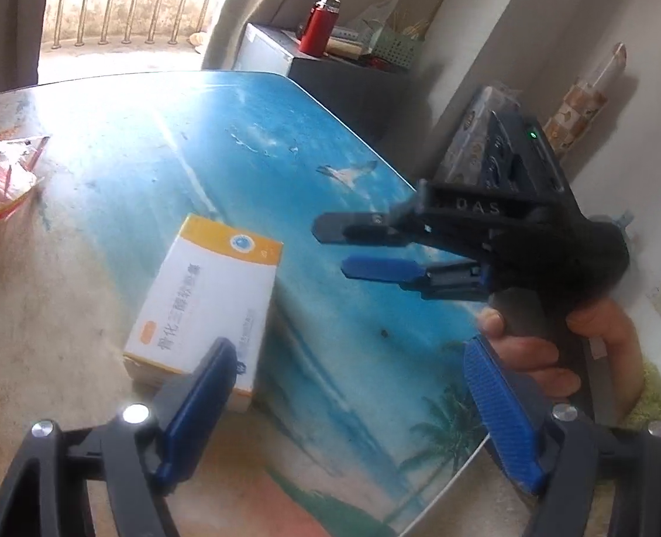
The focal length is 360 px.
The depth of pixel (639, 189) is 46.2 inches.
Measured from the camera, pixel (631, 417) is 5.3 inches away.
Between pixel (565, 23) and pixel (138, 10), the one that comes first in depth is pixel (565, 23).
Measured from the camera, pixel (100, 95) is 13.2 inches away.
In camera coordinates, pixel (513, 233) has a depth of 5.8 inches.
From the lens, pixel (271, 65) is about 37.9 inches away.
